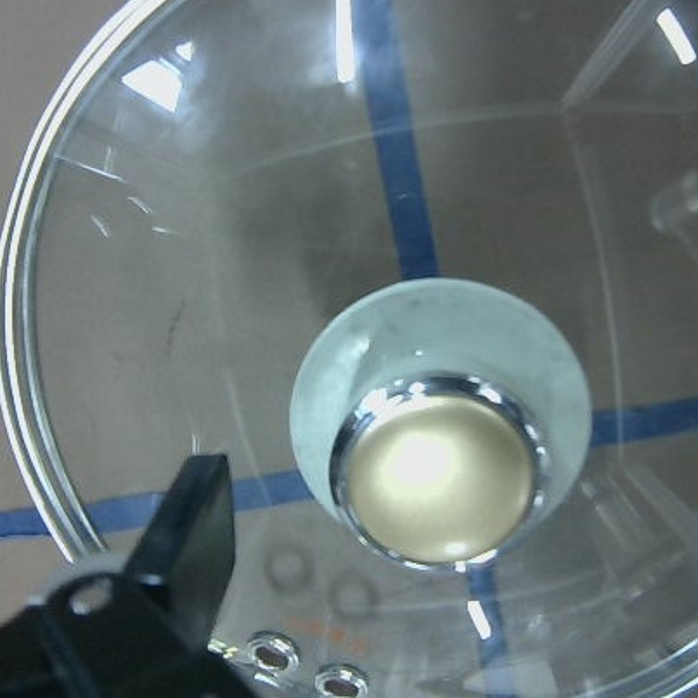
In the wrist camera view, aligning the jaws with the lid near [477, 156] takes a move of 0.3 cm right and 5.9 cm up.
The approach depth from the fingertips to the lid near [477, 156] is about 5.9 cm.
